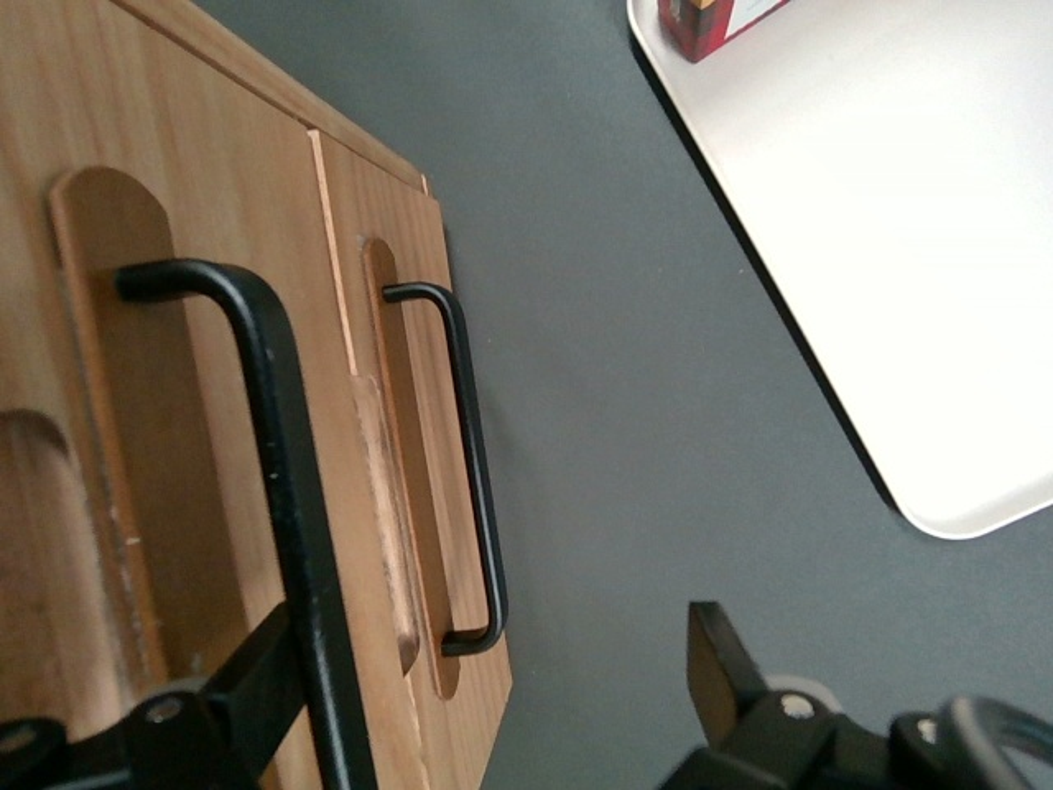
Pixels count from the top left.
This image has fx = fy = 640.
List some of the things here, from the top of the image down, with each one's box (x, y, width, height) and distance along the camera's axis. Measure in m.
white tray: [629, 0, 424, 538], 0.352 m
wooden cabinet: [0, 0, 510, 788], 0.127 m

